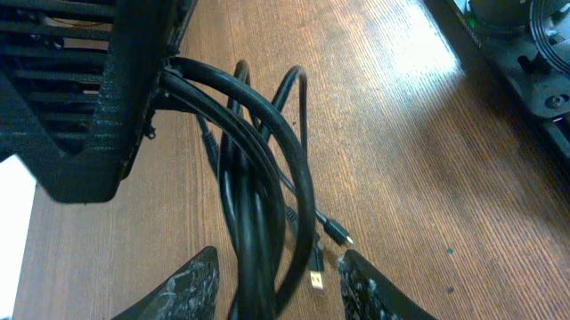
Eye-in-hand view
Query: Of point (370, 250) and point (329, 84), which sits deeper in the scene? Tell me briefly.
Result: The farther one is point (329, 84).
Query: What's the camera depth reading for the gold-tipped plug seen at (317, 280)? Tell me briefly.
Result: About 0.264 m from the camera.
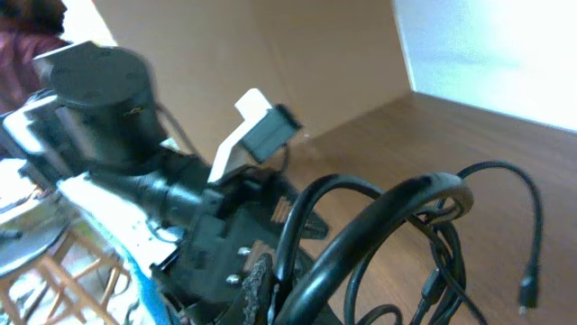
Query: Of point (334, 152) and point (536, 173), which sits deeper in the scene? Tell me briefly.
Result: The farther one is point (334, 152).
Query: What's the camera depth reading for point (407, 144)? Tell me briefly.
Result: About 0.761 m from the camera.
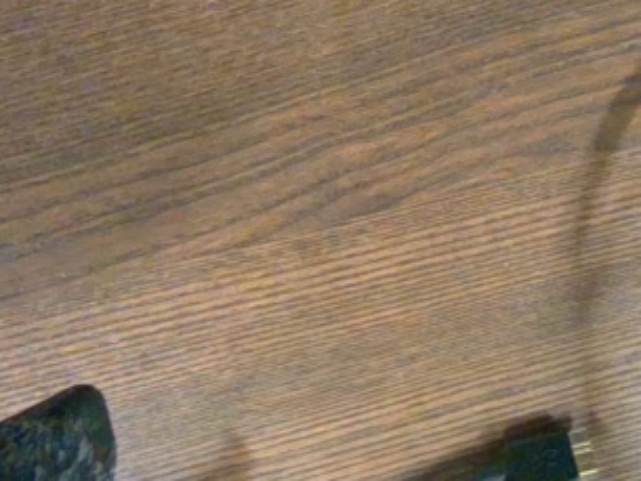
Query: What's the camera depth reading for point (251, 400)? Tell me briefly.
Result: About 0.206 m from the camera.
